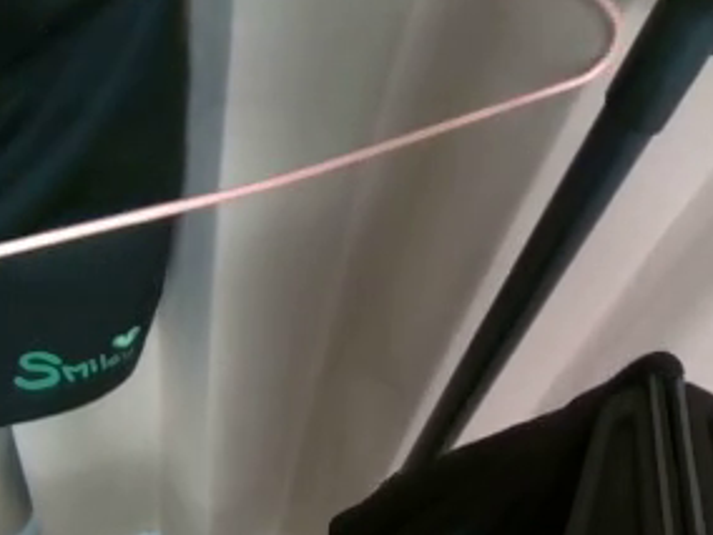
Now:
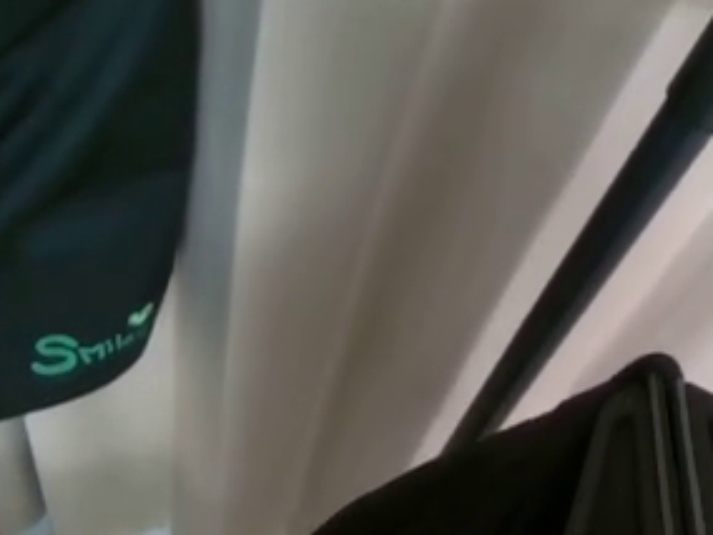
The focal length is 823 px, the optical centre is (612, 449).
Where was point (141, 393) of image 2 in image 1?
[128, 401]
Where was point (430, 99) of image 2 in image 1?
[400, 105]
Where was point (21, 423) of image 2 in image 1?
[6, 433]
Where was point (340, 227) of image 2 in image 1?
[315, 233]
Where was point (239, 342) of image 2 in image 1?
[218, 348]
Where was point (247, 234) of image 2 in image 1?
[221, 241]
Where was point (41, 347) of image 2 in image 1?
[24, 363]
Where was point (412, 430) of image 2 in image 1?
[393, 433]
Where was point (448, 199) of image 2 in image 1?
[420, 204]
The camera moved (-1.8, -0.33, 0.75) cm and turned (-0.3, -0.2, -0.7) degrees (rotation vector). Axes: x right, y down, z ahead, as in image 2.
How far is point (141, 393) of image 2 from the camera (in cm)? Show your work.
Same point in image 1: (128, 401)
Lens distortion: too large to triangulate
Depth by eye ≈ 83.3 cm
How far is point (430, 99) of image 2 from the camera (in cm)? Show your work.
Same point in image 1: (400, 105)
Lens distortion: small
With the camera's turn undone = (400, 105) rotated by (0.3, 0.2, 0.7) degrees = (407, 98)
Parallax in x = 407 - 430 = -23 px
Pixels from centre = 407 - 612 = -205 px
Depth = (focal length × move right - pixels from centre × move ahead) / parallax = (823 × (-1.8) - (-205) × 0.75) / (-23) = (-1481.4 - (-153.75)) / (-23) = -1327.65 / (-23) = 57.7 cm
